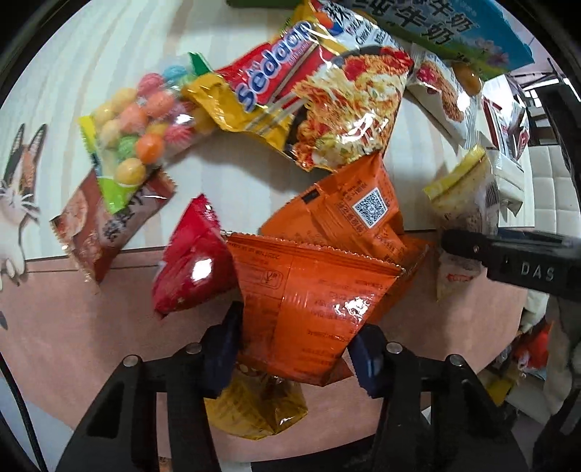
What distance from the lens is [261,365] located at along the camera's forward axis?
0.094 meters

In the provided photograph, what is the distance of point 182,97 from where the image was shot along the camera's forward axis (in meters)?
0.094

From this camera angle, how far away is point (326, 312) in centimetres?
8.5

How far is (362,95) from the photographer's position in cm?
10.0

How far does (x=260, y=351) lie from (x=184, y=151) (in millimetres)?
124

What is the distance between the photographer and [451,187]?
118 mm

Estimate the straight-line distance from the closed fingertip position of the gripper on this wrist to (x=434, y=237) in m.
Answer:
0.136

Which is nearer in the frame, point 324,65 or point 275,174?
point 324,65

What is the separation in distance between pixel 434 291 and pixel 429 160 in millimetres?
117

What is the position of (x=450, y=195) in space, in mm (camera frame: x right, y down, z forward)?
(109, -33, 120)

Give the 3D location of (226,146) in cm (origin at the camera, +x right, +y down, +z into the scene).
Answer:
(-4.0, -6.1, 12.7)

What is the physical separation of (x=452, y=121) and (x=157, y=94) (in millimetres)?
236

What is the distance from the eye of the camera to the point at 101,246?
101mm

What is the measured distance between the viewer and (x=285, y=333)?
0.291 feet

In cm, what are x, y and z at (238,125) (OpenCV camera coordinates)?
(-2.6, -5.9, 9.8)

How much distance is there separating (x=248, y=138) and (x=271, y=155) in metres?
0.018

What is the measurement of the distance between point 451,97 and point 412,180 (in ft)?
0.303

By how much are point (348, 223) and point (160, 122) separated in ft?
0.383

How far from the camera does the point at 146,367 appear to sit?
0.064m

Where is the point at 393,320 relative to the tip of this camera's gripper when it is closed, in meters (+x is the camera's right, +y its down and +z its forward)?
(0.085, 0.028, 0.030)

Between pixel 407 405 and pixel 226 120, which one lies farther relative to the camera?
pixel 226 120

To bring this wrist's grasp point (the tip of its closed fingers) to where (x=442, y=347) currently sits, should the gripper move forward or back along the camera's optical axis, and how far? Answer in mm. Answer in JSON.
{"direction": "forward", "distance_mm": 49}

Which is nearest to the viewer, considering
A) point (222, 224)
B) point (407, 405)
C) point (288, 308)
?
point (407, 405)

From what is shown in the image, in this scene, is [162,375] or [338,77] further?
[338,77]

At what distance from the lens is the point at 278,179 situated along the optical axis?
13.6 cm

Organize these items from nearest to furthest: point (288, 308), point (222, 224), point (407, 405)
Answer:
point (407, 405) < point (288, 308) < point (222, 224)

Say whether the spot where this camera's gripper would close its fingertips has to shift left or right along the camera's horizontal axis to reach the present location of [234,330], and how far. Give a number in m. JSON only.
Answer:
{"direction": "left", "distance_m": 0.024}
